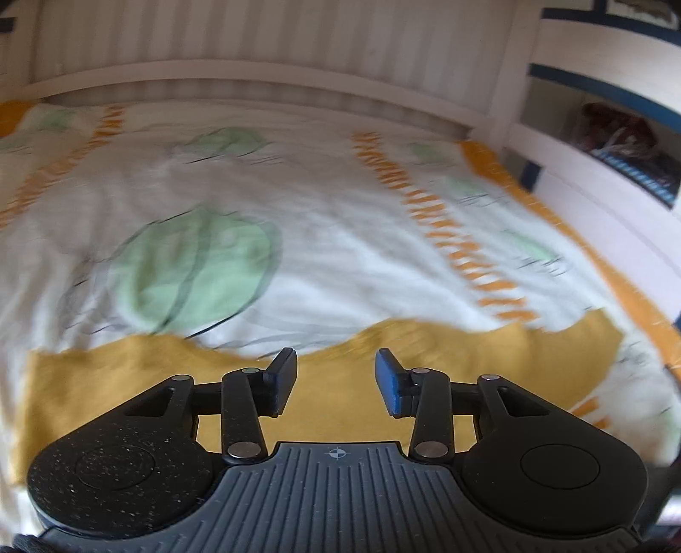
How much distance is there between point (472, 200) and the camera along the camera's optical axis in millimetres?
684

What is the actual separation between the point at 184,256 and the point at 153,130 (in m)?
0.656

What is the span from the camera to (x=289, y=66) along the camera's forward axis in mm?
827

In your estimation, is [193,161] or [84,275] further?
[193,161]

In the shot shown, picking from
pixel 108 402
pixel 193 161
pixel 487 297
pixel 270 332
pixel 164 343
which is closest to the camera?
pixel 108 402

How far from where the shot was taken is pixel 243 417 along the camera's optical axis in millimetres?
73

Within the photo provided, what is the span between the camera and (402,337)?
30.8 cm

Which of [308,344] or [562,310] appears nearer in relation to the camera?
[308,344]

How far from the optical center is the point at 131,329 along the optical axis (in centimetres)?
26.5

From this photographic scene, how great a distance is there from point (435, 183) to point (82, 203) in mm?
769

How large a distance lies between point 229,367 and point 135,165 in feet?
1.890

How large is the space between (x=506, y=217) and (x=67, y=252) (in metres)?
0.845

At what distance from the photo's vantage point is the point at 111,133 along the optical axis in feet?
2.261

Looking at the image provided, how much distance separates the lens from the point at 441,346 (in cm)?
31.2

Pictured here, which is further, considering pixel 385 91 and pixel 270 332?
pixel 385 91

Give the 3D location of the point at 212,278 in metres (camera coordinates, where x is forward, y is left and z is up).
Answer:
(0.339, 0.140, 0.007)

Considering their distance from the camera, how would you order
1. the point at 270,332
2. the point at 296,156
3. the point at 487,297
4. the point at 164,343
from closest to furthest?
1. the point at 164,343
2. the point at 270,332
3. the point at 487,297
4. the point at 296,156

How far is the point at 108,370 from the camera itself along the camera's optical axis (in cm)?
21.3

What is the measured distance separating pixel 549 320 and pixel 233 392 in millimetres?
462

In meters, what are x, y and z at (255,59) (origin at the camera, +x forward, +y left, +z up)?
(0.816, 0.266, 0.732)

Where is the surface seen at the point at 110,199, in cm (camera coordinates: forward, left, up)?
(43.6, 39.6, 14.8)

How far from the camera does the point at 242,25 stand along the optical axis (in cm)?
72.8

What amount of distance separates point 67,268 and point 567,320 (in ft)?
2.342
